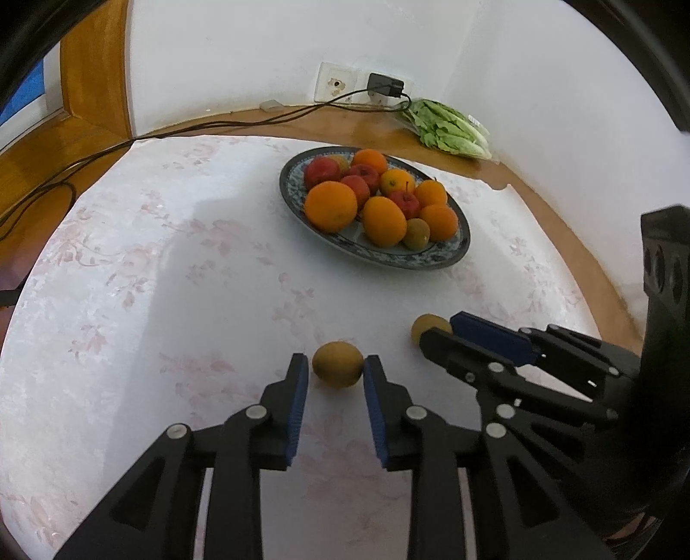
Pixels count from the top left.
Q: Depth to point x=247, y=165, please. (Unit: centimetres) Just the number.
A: 23.7
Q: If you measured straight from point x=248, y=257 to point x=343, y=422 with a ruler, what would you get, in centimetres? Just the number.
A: 11.6
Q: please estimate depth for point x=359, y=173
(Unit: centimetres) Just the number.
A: 20.2
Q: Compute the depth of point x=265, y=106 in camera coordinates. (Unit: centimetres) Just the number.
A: 35.5
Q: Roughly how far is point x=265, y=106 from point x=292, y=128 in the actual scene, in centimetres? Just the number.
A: 10.3
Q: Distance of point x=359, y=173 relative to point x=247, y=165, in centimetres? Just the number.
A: 11.8
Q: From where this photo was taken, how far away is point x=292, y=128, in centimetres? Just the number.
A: 32.4
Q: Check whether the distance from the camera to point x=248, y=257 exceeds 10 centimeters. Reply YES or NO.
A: YES
